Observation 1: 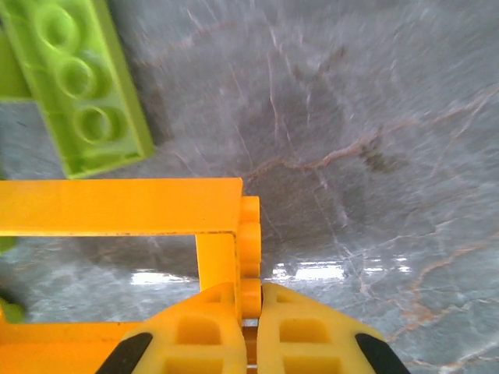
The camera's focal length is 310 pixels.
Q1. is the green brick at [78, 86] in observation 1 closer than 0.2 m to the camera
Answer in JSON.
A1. {"estimate": true}

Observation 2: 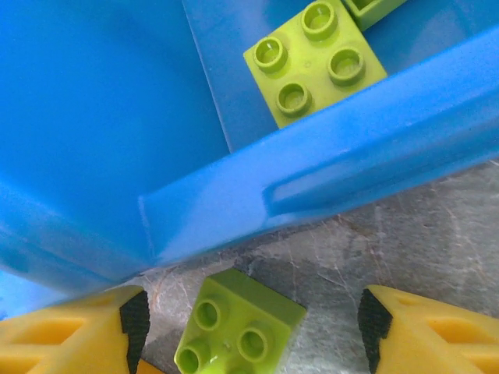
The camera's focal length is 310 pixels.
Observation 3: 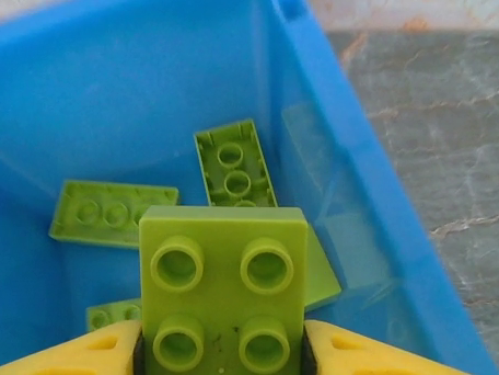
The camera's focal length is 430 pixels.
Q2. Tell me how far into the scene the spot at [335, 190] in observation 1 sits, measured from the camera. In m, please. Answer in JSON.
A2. {"estimate_m": 0.110}

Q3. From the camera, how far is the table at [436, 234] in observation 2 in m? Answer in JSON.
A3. {"estimate_m": 0.090}

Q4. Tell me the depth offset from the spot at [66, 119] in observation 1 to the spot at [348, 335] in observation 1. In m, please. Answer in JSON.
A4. {"estimate_m": -0.047}

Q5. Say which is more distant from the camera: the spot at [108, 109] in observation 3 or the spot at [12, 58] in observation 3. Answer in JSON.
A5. {"estimate": "spot at [108, 109] in observation 3"}

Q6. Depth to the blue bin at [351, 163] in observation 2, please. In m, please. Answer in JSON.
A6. {"estimate_m": 0.048}

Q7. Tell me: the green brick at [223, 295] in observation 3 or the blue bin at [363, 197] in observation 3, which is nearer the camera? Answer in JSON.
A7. {"estimate": "green brick"}

